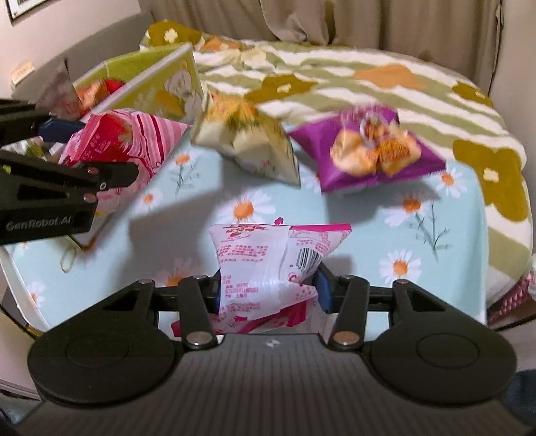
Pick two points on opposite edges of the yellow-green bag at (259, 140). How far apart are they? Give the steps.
Actual size ≈ 10.7 cm
Edges: (202, 112), (295, 158)
Apparent size = √((295 − 202)² + (158 − 112)²) = 104 px
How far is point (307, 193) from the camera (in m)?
0.253
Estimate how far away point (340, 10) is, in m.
0.872
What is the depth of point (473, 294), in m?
0.129
